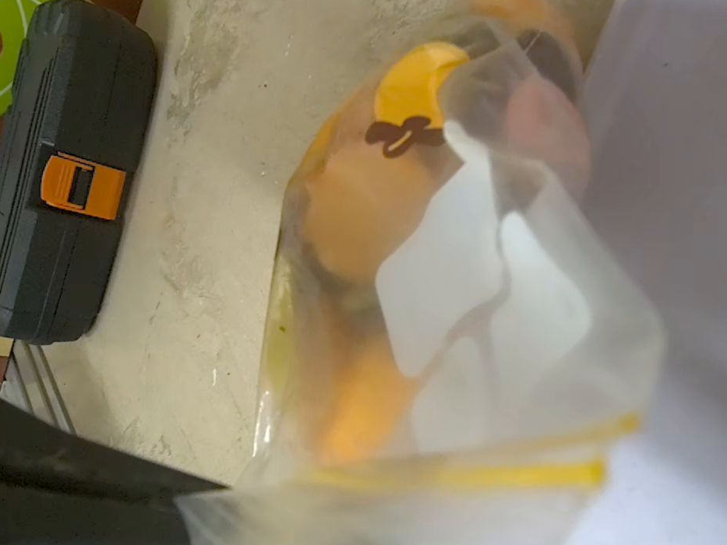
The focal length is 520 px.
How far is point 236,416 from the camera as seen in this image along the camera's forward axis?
0.937 ft

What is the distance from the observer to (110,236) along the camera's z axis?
1.344 ft

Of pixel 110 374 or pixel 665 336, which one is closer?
pixel 665 336

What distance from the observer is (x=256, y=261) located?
29.3 centimetres

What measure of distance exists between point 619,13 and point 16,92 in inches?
18.11

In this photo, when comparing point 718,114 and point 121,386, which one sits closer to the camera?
point 718,114

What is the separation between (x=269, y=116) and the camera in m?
0.30

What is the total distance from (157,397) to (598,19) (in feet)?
1.03

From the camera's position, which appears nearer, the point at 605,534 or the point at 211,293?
the point at 605,534

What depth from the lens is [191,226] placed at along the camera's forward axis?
0.35 meters

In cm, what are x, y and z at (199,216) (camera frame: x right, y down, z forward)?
(-10.7, -3.4, 34.3)

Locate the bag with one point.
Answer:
(471,313)

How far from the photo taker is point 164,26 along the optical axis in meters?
0.42

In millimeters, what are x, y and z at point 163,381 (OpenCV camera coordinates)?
(-132, 67, 345)

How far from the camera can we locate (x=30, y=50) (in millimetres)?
428

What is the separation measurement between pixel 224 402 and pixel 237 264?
0.242ft

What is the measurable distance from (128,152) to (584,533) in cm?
38.5

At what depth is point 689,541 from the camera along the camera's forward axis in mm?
139
